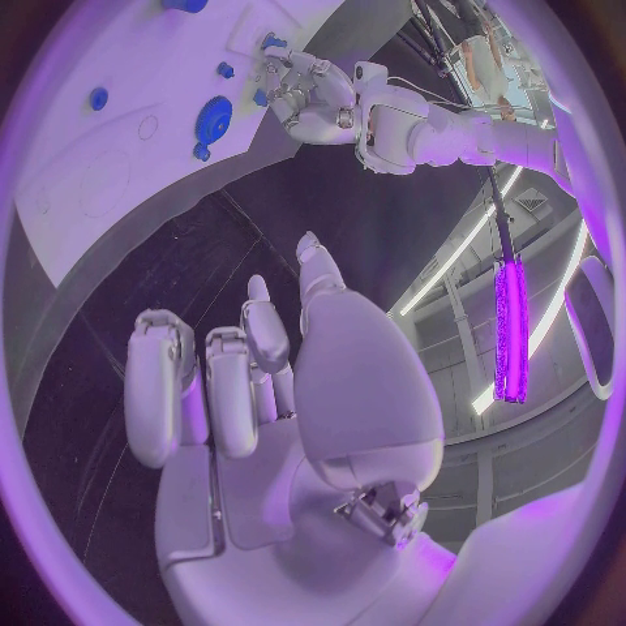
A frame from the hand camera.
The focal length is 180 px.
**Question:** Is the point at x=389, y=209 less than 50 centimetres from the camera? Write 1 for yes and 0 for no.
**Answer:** 0

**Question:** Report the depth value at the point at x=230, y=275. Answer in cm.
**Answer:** Maybe 77 centimetres.

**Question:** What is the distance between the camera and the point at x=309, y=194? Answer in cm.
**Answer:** Roughly 91 centimetres.

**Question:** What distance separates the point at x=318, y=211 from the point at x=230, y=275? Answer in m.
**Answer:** That's roughly 0.58 metres.

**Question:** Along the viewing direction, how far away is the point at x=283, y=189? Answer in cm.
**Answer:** The point at x=283, y=189 sits about 88 centimetres away.

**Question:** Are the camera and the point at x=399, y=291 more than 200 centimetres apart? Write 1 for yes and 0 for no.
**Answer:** 0

